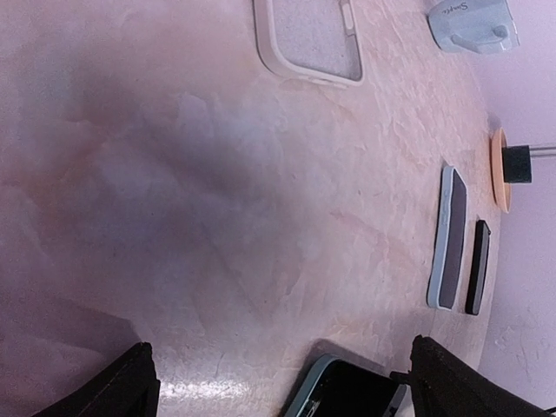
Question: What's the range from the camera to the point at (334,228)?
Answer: Approx. 168mm.

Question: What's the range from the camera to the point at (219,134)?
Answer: Approx. 119mm.

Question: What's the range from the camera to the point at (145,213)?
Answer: Approx. 99mm.

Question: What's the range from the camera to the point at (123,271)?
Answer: Approx. 93mm.

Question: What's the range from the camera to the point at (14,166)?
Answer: Approx. 68mm.

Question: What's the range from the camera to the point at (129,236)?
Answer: Approx. 95mm.

